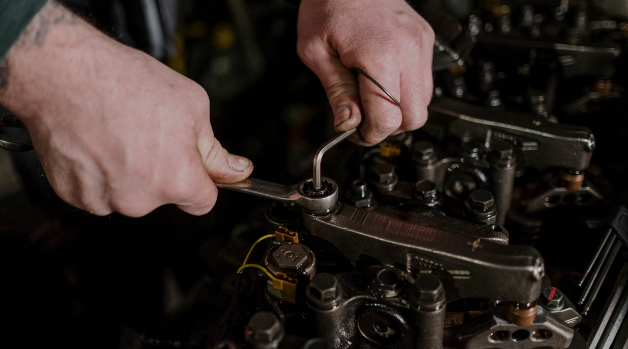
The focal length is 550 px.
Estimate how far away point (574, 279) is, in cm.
53.7
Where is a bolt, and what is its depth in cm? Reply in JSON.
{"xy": [427, 292], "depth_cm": 41.7}
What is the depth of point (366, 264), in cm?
48.9
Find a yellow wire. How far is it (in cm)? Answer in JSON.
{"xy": [258, 267], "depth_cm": 47.9}
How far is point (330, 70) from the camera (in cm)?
61.5
